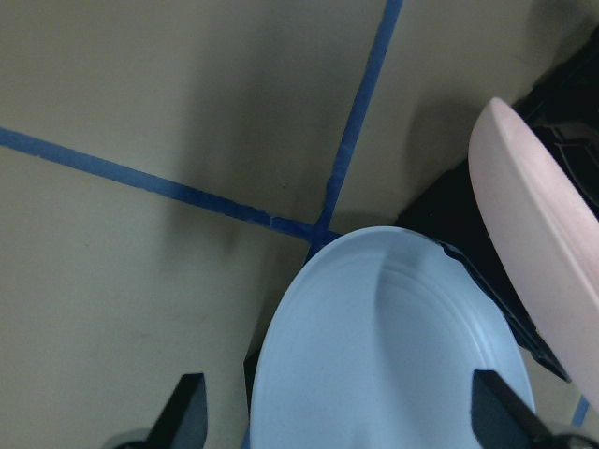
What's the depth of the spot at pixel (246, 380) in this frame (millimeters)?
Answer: 274
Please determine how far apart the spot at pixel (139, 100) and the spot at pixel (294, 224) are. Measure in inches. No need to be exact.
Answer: 5
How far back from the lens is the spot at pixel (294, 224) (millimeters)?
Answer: 272
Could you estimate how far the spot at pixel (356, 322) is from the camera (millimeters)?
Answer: 247
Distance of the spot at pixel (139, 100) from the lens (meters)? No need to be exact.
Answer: 0.25
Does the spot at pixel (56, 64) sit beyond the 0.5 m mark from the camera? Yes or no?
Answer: No.
